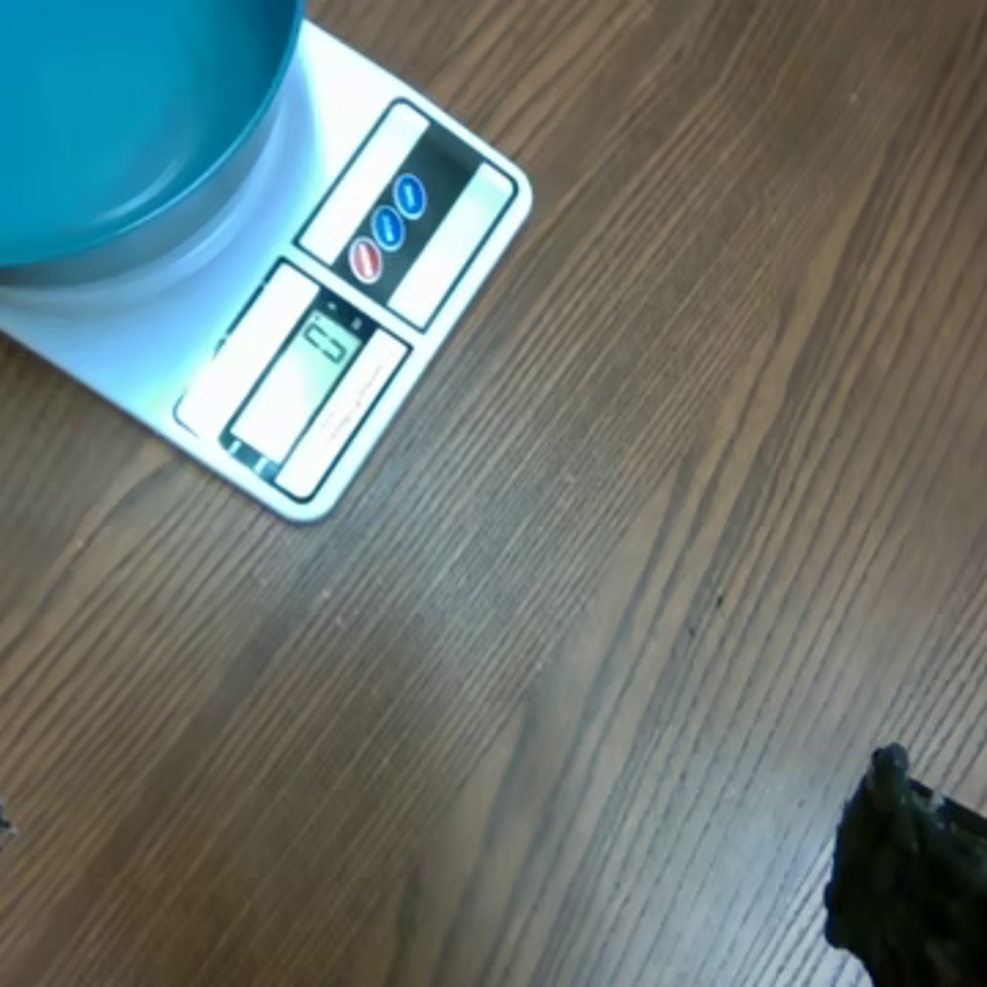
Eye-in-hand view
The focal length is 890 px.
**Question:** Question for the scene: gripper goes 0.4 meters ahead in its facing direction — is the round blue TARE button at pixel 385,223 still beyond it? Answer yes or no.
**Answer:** no

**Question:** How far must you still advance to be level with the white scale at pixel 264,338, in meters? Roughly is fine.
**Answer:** The white scale at pixel 264,338 is 0.22 meters ahead.

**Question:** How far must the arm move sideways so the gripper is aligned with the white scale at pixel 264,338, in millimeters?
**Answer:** Looks like 56 millimeters left.

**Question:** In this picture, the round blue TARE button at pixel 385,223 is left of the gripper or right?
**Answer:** Left, I think.

